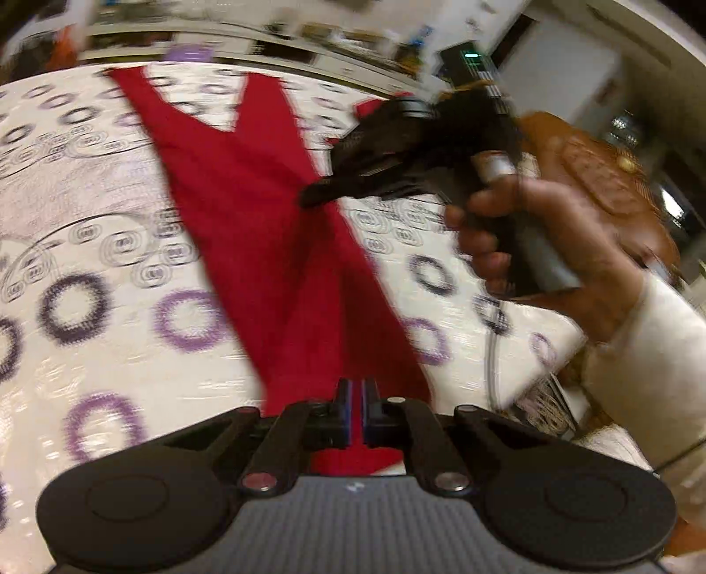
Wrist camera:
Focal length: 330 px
Query: farther from camera: the red trousers at pixel (260, 212) or the spot at pixel (218, 284)? Reply in plain English.
Result: From the camera's viewpoint, the farther of the red trousers at pixel (260, 212) and the spot at pixel (218, 284) is the red trousers at pixel (260, 212).
Query: farther from camera: the spot at pixel (139, 345) or the patterned bedspread at pixel (110, 212)? Reply in plain English.
Result: From the camera's viewpoint, the farther of the spot at pixel (139, 345) and the patterned bedspread at pixel (110, 212) is the patterned bedspread at pixel (110, 212).
Query: farther from camera: the spot at pixel (422, 86) or the spot at pixel (140, 134)? Reply in plain English.
Result: From the camera's viewpoint, the farther of the spot at pixel (422, 86) and the spot at pixel (140, 134) is the spot at pixel (422, 86).
Query: farther from camera: the spot at pixel (380, 224) or the spot at pixel (203, 53)? Reply in plain English.
Result: From the camera's viewpoint, the farther of the spot at pixel (380, 224) and the spot at pixel (203, 53) is the spot at pixel (203, 53).
Query: Tell me the distance from the viewpoint to the spot at pixel (574, 252). Reply in plain English.
Result: The spot at pixel (574, 252) has a depth from the camera of 167 millimetres.
Query: Calculate the distance from the red trousers at pixel (260, 212) to the patterned bedspread at pixel (110, 212). Reply in plain English.
Result: Straight-line distance, the red trousers at pixel (260, 212) to the patterned bedspread at pixel (110, 212): 162 millimetres.
Query: Please estimate how far the spot at pixel (422, 86) lies from the spot at pixel (139, 345). Reply in plain English.
Result: Straight-line distance, the spot at pixel (422, 86) to the spot at pixel (139, 345): 2748 millimetres.
